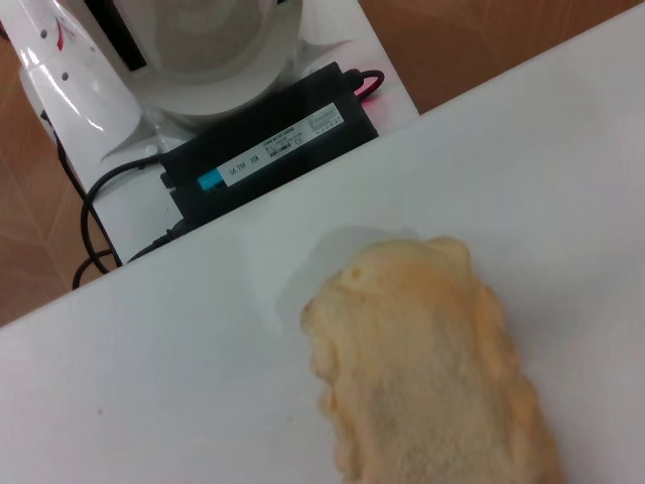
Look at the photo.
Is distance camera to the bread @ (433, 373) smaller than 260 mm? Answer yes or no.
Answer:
yes
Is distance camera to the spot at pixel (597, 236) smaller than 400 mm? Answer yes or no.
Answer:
yes
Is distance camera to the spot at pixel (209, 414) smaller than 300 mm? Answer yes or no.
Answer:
yes
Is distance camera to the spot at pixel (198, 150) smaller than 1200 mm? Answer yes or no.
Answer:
yes
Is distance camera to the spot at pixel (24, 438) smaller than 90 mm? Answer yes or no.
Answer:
no
